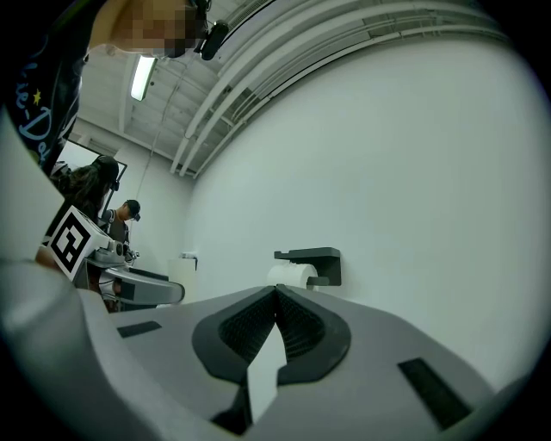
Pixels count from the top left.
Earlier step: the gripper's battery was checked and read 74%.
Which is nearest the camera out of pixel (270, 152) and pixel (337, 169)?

pixel (337, 169)

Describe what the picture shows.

A wide-angle view past a gripper's dark jaws shows a white roll in a black wall holder, with a few people on the left and pipes along the ceiling.

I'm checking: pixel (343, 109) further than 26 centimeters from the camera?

Yes

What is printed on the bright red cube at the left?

The cube isn't red; it's white with a black square marker pattern.

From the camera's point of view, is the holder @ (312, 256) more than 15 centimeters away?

Yes

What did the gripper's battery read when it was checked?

The gripper's battery read 74%.

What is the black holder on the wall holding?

A white roll of paper

